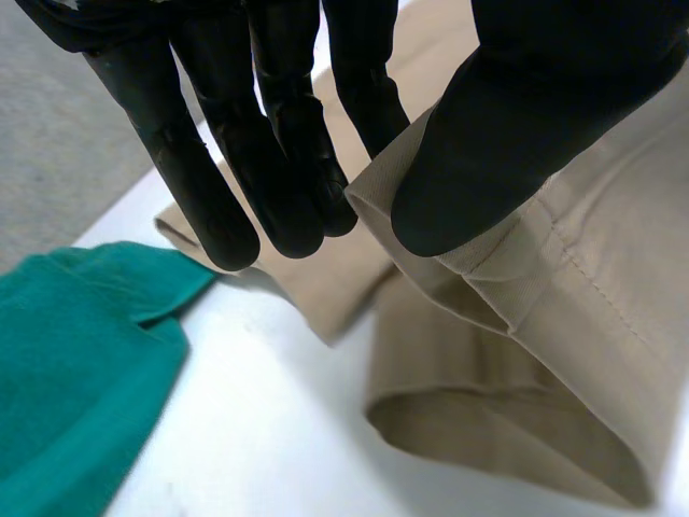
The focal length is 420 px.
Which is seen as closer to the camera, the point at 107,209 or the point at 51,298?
the point at 51,298

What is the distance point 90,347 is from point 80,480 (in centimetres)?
9.6

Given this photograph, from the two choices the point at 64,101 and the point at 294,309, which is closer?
the point at 294,309

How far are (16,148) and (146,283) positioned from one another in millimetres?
412

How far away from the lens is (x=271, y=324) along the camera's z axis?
12.60 inches

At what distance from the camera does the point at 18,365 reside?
0.30 metres

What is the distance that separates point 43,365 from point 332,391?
21.7 centimetres

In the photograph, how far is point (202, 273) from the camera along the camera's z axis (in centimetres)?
38.1

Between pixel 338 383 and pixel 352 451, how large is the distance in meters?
0.04

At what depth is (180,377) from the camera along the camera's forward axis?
0.32 metres

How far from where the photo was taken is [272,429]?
0.27 metres

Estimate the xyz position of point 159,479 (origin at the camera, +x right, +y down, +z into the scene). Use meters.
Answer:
(-0.120, 0.141, 0.272)

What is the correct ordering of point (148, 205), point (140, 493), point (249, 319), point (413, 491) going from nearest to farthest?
point (413, 491), point (140, 493), point (249, 319), point (148, 205)

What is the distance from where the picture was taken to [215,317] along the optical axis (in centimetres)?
34.7

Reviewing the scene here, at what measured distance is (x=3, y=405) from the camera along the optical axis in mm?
287

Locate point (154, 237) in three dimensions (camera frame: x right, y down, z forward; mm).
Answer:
(-232, -30, 512)

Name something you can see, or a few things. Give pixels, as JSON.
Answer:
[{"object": "tan hem", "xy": [506, 270]}]

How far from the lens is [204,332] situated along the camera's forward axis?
1.123ft
